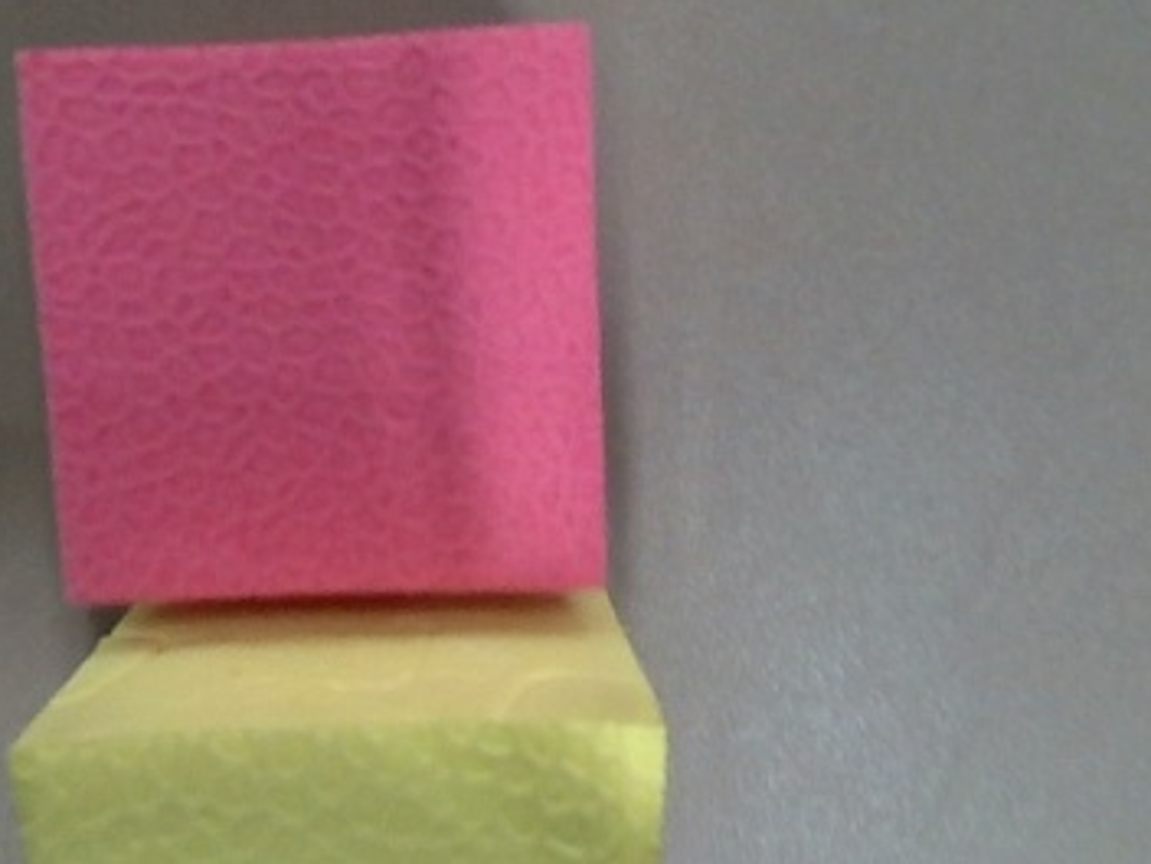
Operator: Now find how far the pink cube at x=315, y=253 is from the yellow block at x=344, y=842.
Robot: 5.8 cm.
